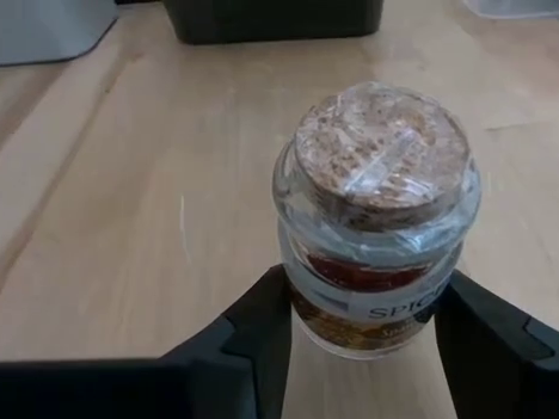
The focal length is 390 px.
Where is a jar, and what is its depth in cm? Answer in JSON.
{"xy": [376, 185], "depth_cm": 6.6}
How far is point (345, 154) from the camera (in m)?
0.070
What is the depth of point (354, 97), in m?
0.080
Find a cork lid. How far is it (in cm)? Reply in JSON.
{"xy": [381, 143], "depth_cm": 7.2}
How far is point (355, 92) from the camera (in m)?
0.081
